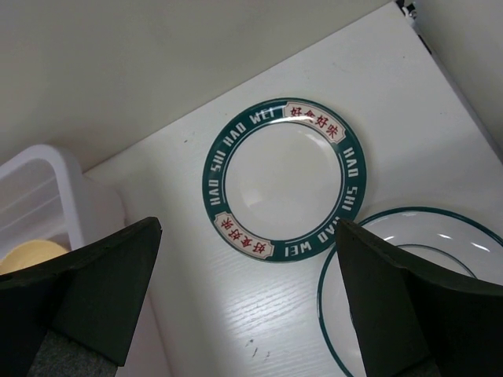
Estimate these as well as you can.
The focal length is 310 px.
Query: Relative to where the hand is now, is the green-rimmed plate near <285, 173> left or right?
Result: right
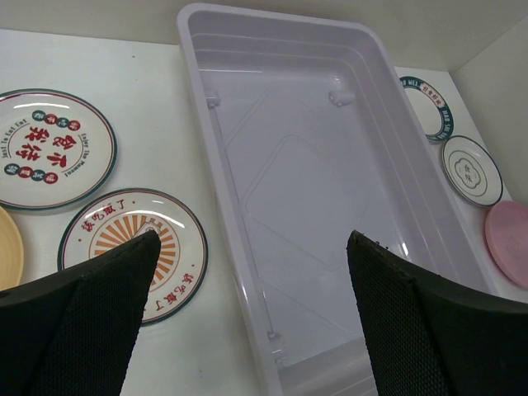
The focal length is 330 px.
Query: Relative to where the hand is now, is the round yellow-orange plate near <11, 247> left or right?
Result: left
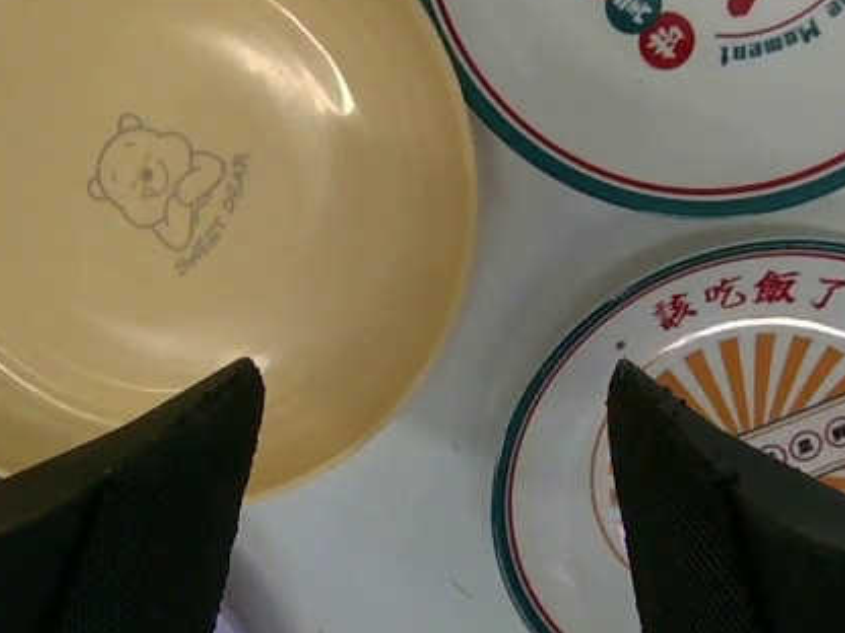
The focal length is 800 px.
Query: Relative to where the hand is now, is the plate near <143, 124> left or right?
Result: left
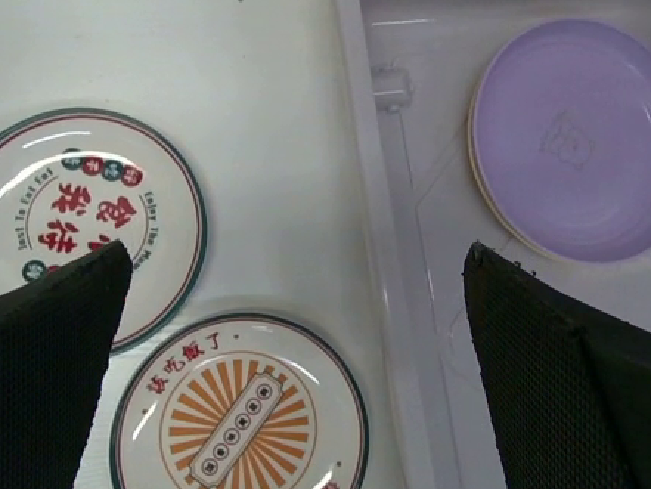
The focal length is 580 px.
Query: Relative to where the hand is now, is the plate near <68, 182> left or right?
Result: left
